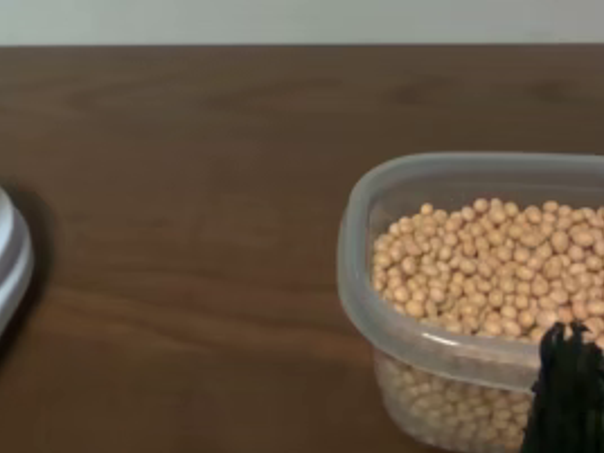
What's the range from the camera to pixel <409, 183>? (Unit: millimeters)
316 millimeters
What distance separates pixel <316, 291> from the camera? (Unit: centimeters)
36.1 centimeters
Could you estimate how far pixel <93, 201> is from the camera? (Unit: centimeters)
42.6 centimeters
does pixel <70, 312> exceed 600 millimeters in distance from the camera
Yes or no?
No
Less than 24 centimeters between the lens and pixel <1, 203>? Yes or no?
No
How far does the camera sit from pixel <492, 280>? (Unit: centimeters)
28.7 centimeters
